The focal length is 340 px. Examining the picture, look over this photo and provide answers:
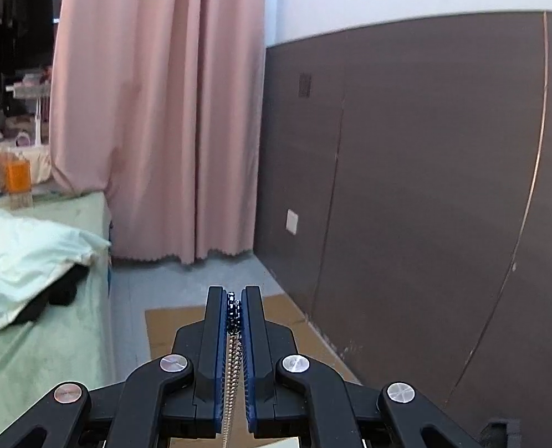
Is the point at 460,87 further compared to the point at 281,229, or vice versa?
the point at 281,229

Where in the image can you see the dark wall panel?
(450, 183)

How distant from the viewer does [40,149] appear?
130.6cm

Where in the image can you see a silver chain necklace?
(229, 427)

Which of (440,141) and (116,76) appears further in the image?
(116,76)

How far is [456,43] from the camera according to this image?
2.185ft

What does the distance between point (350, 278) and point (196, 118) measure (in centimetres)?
96.8

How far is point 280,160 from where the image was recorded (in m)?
1.591

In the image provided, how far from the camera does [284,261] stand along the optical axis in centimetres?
161.7

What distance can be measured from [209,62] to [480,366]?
4.951 ft

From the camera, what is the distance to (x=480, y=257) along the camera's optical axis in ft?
2.262

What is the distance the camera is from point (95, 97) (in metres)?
1.229

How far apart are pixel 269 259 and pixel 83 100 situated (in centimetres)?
118.6

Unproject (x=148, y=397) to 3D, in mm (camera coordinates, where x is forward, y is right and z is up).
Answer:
(63, -26, -38)

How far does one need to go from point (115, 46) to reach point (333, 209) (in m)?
1.132

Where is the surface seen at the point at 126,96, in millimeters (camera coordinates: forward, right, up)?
(1328, -649, 564)

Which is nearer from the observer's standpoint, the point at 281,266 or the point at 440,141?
the point at 440,141

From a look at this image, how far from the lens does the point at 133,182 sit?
1.454 m

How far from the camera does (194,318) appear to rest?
4.449 feet
